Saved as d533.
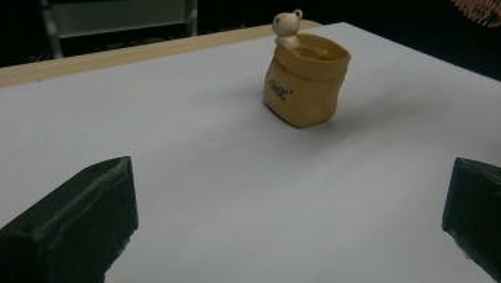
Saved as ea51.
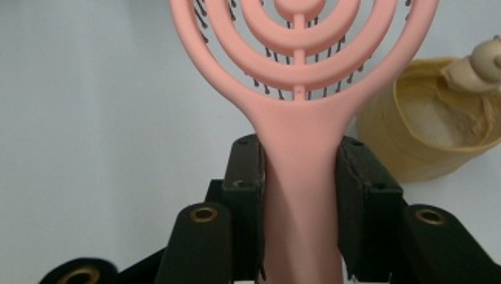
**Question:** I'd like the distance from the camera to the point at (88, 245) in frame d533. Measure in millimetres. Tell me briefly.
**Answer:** 67 mm.

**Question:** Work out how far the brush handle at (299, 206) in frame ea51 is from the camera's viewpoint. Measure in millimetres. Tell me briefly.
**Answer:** It's about 86 mm away.

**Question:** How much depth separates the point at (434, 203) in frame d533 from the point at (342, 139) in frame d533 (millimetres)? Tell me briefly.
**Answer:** Just about 62 mm.

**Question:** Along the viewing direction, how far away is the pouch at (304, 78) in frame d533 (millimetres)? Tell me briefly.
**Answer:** I'd say 305 mm.

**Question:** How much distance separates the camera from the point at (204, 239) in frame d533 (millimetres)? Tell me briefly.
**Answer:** 218 mm, roughly.

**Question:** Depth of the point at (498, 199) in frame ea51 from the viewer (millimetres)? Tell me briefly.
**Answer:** It's about 258 mm away.

